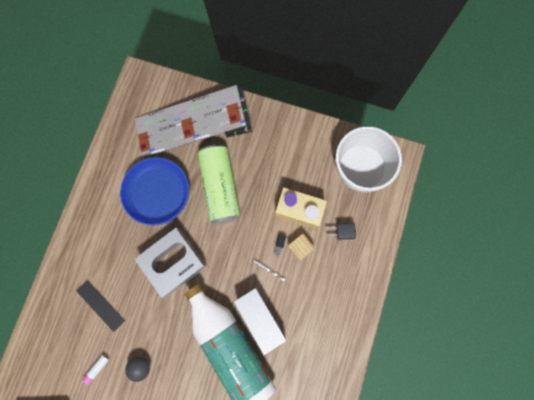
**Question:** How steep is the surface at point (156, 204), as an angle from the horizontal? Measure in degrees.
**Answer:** 0

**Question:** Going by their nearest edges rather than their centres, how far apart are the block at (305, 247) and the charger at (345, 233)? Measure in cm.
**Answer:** 3.1

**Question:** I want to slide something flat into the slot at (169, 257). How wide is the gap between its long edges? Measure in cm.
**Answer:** 2.9

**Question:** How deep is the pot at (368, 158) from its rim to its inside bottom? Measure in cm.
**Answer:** 7.4

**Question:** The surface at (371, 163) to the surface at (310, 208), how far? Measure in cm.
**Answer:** 16.1

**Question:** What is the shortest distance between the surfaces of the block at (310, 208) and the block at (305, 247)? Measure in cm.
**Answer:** 1.9

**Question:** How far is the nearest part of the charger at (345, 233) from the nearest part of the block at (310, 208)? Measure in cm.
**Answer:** 1.3

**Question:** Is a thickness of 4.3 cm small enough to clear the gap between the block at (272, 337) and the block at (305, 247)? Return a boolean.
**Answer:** true

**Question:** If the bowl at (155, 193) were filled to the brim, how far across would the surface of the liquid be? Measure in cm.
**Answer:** 11.6

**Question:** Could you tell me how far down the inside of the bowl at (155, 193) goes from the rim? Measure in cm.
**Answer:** 2.5

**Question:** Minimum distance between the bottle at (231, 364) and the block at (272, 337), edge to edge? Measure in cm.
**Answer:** 1.3

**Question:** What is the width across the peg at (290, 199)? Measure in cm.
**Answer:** 2.3

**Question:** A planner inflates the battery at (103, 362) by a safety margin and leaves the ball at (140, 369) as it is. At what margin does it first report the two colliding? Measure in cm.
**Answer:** 3.6

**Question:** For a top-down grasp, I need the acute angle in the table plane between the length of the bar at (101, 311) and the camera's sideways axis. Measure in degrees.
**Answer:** 45

